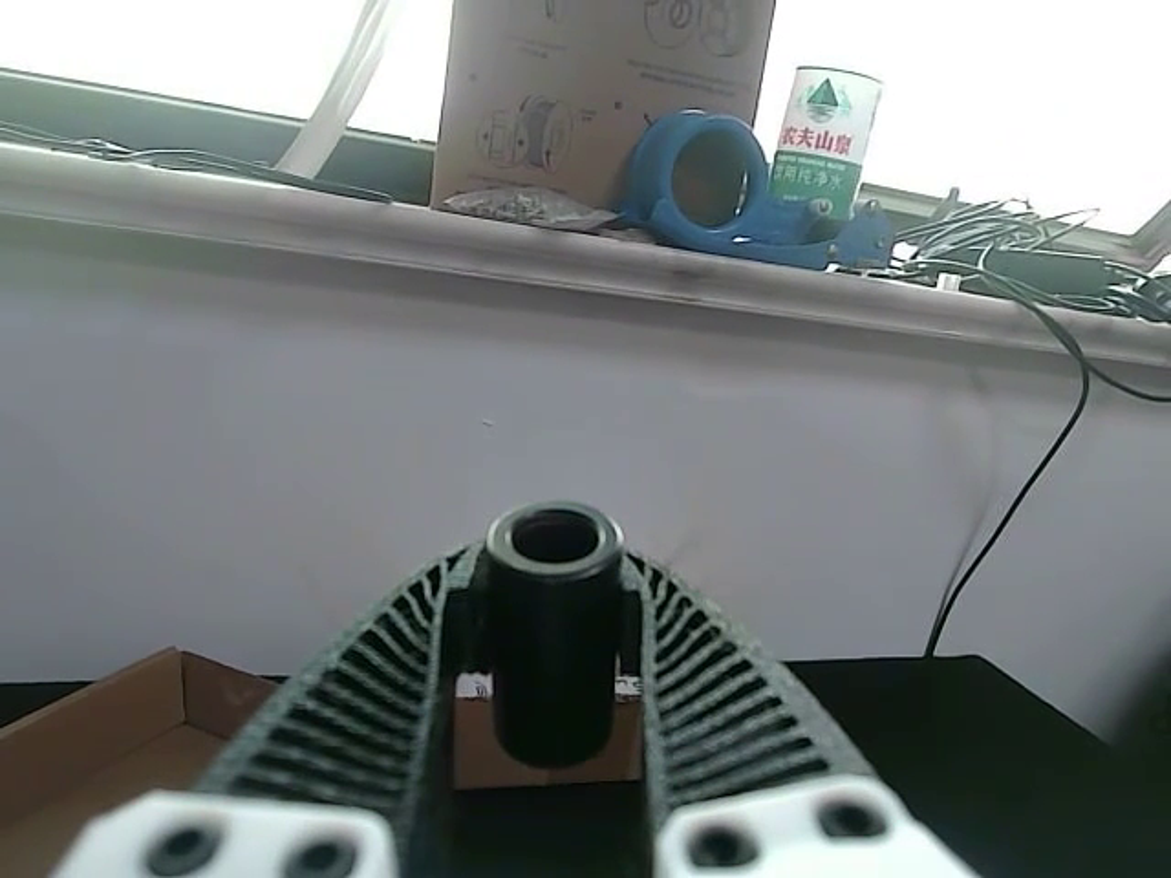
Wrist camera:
Query: What's the minimum gripper opening that fits around the black sleeve at <553, 679>? Roughly is fine.
Result: 2cm
Query: Length of the black sleeve at <553, 679>? Roughly is fine.
Result: 4cm
Query: Need depth of the black sleeve at <553, 679> from the camera. Roughly is fine.
Result: 13cm
